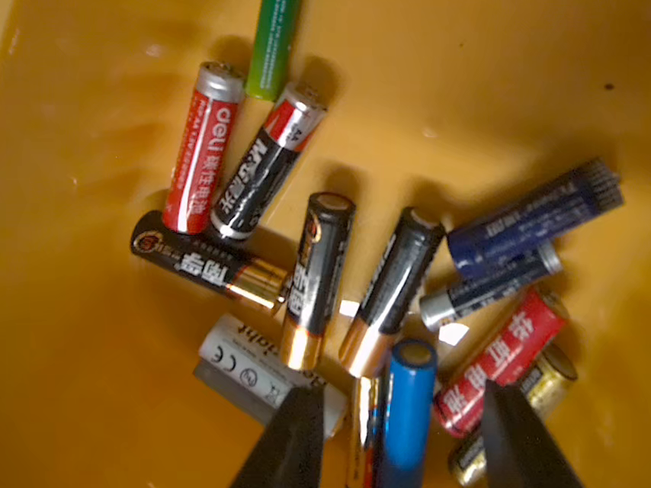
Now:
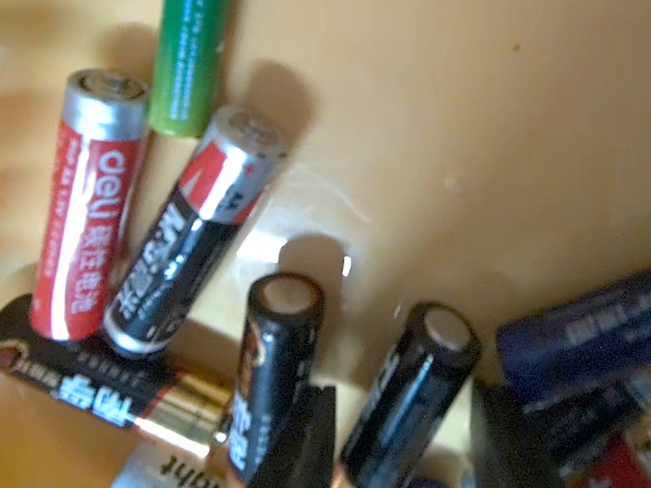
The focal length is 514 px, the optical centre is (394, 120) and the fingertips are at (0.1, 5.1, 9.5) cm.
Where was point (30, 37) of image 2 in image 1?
[178, 42]
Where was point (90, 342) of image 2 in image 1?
[199, 235]
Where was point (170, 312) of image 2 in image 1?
[254, 210]
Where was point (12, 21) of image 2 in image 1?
[170, 31]
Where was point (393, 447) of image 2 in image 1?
[393, 294]
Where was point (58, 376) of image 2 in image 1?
[180, 253]
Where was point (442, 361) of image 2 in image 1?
[421, 237]
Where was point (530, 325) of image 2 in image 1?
[466, 226]
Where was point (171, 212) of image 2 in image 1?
[258, 143]
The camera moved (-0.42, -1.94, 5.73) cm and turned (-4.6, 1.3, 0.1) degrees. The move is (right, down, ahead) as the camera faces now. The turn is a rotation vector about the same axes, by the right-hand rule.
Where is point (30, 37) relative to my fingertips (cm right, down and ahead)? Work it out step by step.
Match in image 1: (178, 42)
Lens distortion: small
With the camera's turn undone = (178, 42) rotated by (4.6, -1.3, -0.1) degrees = (160, -1)
Parallax in x = 160 - 30 = 130 px
Pixels from centre = 160 - 394 = -234 px
Depth = (focal length * move right - pixels from centre * move ahead) / parallax = (514 * (-0.42) - (-234) * 5.73) / 130 = (-215.88 - (-1340.82)) / 130 = 1124.94 / 130 = 8.7 cm
Right of the camera = (x - centre x) * depth / focal length = (30 - 394) * 8.7 / 514 = -6.2 cm
Down from the camera = (y - centre y) * depth / focal length = (37 - 120) * 8.7 / 514 = -1.4 cm
From the fingertips = (right, down, depth) - fingertips = (-6.2, -1.4, 8.7) - (0.1, 5.1, 9.5) = (-6.3, -6.5, -0.8) cm
Would closing now pinch that exact spot? no
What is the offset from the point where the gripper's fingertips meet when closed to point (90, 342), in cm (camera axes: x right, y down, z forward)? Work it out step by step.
Match in image 1: (199, 235)
Lens distortion: small
With the camera's turn undone = (199, 235) rotated by (4.6, -1.3, -0.1) degrees = (189, 194)
Parallax in y = 194 - 342 = -148 px
Pixels from centre = 194 - 120 = 74 px
Depth = (focal length * move down - pixels from centre * move ahead) / parallax = (514 * (-1.94) - 74 * 5.73) / (-148) = (-997.16 - 424.02) / (-148) = -1421.18 / (-148) = 9.6 cm
Right of the camera ≈ -5.7 cm
Down from the camera ≈ 3.9 cm
From the fingertips = (right, down, depth) - fingertips = (-5.7, 3.9, 9.6) - (0.1, 5.1, 9.5) = (-5.8, -1.2, 0.1) cm
Would closing now pinch that exact spot? no
